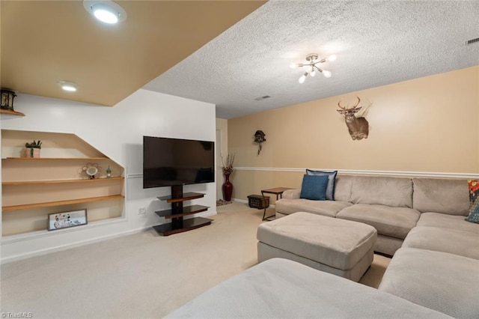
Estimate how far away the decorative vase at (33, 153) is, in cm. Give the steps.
Edges: (24, 152), (40, 153)
Actual size ≈ 19.9 cm
Size in pixels = √((40 − 24)² + (153 − 152)²) = 16 px
Focal length ≈ 210 px
Distance from the camera = focal length × actual size / size in pixels = 210 × 19.9 / 16 = 261.2 cm
